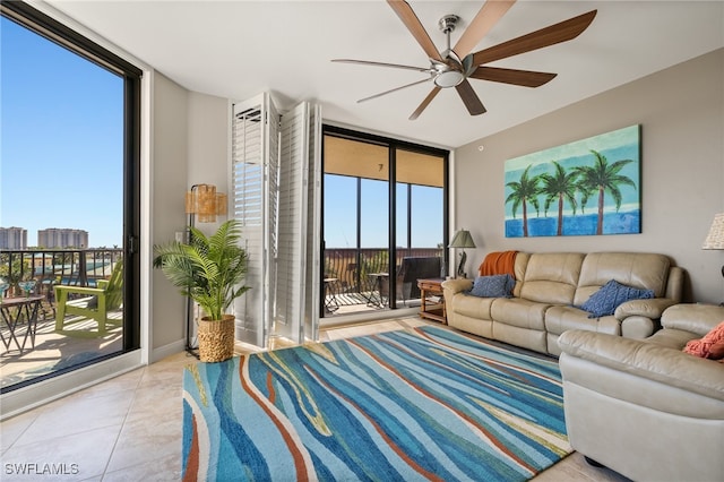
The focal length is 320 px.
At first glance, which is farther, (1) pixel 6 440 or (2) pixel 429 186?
(2) pixel 429 186

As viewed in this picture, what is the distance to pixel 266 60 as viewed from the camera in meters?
2.94

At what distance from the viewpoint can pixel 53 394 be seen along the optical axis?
7.66 feet

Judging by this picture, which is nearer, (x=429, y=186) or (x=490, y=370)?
(x=490, y=370)

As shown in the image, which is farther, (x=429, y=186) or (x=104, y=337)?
(x=429, y=186)

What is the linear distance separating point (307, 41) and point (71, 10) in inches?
66.7

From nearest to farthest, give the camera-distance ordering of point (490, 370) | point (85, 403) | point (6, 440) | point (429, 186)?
point (6, 440)
point (85, 403)
point (490, 370)
point (429, 186)

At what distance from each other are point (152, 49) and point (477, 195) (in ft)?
14.5

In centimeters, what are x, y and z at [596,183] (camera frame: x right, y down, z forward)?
(263, -64, 357)

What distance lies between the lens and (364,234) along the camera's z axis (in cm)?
552

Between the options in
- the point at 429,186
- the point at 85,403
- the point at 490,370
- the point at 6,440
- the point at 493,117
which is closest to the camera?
the point at 6,440

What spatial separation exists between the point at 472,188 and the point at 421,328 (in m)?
2.42

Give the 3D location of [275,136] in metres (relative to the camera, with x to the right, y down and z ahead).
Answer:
(-1.00, -1.20, 3.67)

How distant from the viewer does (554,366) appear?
2.97 meters

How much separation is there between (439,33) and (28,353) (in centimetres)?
404

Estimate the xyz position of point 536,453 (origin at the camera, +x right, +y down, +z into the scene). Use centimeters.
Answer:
(96, 116, 174)

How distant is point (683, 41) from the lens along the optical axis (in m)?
2.65

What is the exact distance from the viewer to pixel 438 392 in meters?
2.45

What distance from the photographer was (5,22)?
2.16m

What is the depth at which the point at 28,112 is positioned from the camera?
229cm

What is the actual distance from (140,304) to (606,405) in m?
3.62

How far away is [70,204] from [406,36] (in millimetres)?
3019

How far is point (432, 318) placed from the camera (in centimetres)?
477
